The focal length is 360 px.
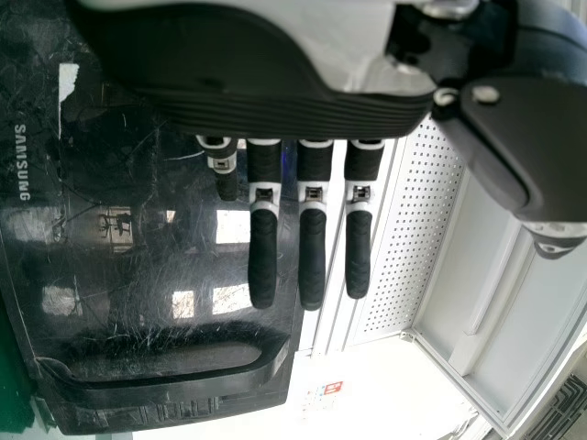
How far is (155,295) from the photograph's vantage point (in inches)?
10.10

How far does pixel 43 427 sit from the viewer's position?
264 mm

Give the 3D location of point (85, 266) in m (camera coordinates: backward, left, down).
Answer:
(-0.226, 0.155, 0.040)

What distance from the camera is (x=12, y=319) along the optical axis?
21.1cm

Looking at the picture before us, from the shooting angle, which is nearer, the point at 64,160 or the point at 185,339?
the point at 64,160

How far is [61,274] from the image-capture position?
220mm

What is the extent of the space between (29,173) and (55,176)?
1.8cm

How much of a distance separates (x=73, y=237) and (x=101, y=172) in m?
0.05

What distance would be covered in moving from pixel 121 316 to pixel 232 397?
162 mm

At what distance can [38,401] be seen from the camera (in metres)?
0.25

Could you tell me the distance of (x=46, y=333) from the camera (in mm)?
228

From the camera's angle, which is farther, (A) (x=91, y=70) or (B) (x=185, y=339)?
(B) (x=185, y=339)

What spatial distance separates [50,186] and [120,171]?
0.05 m

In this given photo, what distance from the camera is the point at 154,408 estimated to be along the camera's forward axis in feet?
1.00

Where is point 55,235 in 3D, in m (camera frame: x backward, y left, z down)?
(-0.209, 0.169, 0.017)

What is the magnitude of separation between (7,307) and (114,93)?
183mm

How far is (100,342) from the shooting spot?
0.25 m

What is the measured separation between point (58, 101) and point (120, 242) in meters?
0.11

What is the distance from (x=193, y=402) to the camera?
0.32 m

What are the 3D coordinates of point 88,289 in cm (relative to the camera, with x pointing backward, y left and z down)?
(-23.2, 15.9, 5.9)
